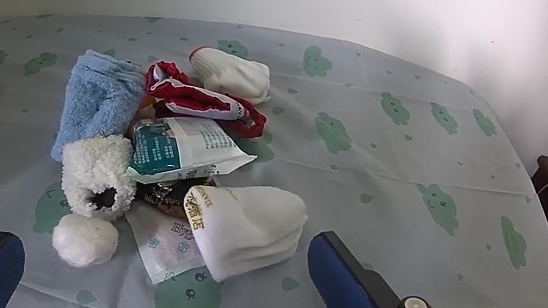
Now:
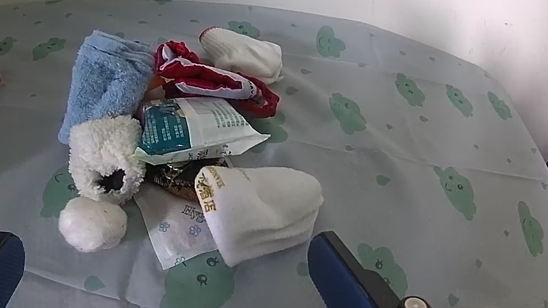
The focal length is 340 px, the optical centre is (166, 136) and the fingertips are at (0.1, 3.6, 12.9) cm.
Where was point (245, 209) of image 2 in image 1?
[232, 227]
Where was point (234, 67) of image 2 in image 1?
[223, 87]
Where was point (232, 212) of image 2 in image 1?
[220, 230]
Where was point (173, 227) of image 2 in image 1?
[162, 244]
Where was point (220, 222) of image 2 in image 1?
[208, 239]
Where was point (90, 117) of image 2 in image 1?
[83, 136]
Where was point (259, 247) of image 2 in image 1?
[245, 264]
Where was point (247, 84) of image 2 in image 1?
[235, 106]
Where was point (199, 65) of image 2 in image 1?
[189, 86]
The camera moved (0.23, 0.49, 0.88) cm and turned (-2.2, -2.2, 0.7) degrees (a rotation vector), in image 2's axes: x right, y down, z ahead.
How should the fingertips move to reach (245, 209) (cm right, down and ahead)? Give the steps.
Match in image 1: (232, 227)
Lens distortion: small
Without the rotation = (232, 227) rotated by (2.2, 2.2, -0.7) degrees = (246, 213)
Disparity in y = 213 - 209 = 4 px, too small to triangulate
Estimated depth ≈ 19.8 cm
Right of the camera ≈ 4.8 cm
Down from the camera ≈ 4.4 cm
Offset = (right, down, depth) - fingertips = (4.8, 4.4, 19.8) - (0.1, 3.6, 12.9) = (4.7, 0.8, 6.9) cm
Between the fingers? no
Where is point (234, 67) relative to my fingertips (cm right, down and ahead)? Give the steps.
Match in image 1: (223, 87)
Lens distortion: small
Without the rotation = (223, 87) rotated by (2.2, 2.2, -0.7) degrees = (236, 72)
Disparity in y = 72 - 67 = 5 px, too small to triangulate
Estimated depth ≈ 33.8 cm
Right of the camera ≈ 7.0 cm
Down from the camera ≈ -7.1 cm
Offset = (right, down, depth) - fingertips = (7.0, -7.1, 33.8) - (0.1, 3.6, 12.9) = (6.9, -10.7, 20.9) cm
Between the fingers? no
